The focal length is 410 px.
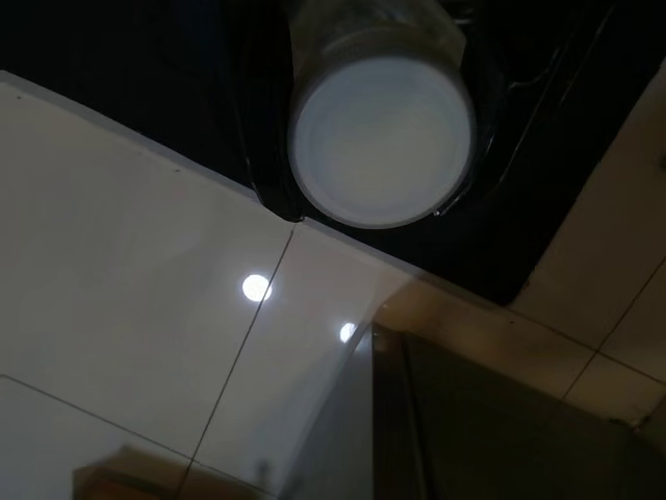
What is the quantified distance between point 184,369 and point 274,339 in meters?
0.211

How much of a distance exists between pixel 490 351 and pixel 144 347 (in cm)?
72.6

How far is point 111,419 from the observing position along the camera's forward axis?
0.929m

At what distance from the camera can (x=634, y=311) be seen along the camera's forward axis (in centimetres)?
80.5

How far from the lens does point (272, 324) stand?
0.852m

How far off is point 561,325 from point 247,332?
637 millimetres

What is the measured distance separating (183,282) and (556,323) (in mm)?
754

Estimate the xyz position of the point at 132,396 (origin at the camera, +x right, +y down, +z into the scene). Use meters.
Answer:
(-0.441, 0.306, 0.910)

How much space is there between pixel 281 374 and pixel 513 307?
495mm

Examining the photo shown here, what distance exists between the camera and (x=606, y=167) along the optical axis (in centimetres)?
73.4

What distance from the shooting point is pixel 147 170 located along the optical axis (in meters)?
0.778

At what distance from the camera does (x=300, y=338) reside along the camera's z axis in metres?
0.856

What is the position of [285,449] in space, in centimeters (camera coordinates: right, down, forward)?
(-10.5, 43.2, 92.9)

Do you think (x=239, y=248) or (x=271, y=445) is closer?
(x=239, y=248)

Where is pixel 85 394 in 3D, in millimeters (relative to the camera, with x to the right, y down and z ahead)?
(-548, 304, 915)

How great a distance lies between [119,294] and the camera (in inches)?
33.52

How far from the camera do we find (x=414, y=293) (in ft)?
2.687

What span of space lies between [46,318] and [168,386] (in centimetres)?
29.4

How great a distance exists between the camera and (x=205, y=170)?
0.771m
